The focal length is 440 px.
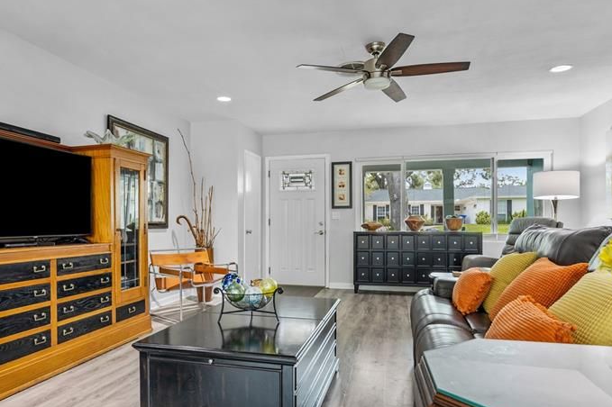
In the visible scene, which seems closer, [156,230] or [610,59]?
[610,59]

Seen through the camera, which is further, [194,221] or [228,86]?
[194,221]

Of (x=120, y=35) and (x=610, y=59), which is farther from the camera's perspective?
(x=610, y=59)

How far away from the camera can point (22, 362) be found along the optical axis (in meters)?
2.58

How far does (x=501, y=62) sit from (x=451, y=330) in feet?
9.16

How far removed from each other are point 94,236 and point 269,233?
151 inches

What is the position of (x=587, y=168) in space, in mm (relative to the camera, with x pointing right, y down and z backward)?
(3648, -441, -6033)

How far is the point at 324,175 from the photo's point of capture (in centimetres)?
699

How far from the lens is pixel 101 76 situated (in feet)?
13.4

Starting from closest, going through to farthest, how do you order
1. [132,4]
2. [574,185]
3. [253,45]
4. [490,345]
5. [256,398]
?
1. [490,345]
2. [256,398]
3. [132,4]
4. [253,45]
5. [574,185]

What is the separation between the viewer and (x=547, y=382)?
875 mm

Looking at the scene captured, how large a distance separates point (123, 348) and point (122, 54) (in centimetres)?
242

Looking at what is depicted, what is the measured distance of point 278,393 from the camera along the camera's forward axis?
179 cm

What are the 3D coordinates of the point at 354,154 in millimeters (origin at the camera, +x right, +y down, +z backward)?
(733, -754, -6912)

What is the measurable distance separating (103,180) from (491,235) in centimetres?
526

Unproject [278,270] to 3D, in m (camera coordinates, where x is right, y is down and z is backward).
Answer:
(-0.48, 1.11, -7.12)

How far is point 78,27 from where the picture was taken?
304 cm

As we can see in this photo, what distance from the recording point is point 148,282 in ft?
13.0

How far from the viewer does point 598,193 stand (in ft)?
18.8

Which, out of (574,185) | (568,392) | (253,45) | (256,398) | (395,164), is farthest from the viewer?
(395,164)

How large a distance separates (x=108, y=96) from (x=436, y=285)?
351cm

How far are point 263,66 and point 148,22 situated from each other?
3.80 feet

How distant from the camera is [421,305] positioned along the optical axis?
295 centimetres
